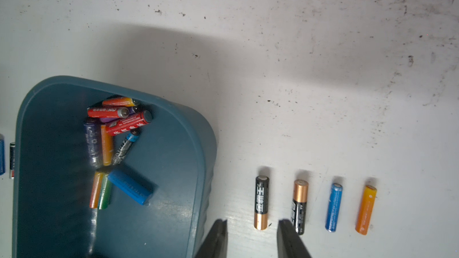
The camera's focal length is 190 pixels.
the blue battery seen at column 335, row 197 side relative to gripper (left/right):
Right.
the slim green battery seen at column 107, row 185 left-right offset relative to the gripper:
Left: 0.161 meters.
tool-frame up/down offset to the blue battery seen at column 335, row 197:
Down: 0.053 meters.
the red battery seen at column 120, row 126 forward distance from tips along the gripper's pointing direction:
0.114 meters.
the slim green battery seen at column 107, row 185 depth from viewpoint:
0.219 meters.
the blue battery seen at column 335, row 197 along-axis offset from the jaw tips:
0.071 meters.
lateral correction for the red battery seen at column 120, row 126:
Left.
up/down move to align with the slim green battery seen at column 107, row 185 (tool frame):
Down: 0.071 meters.
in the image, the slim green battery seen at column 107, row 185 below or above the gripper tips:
Above.
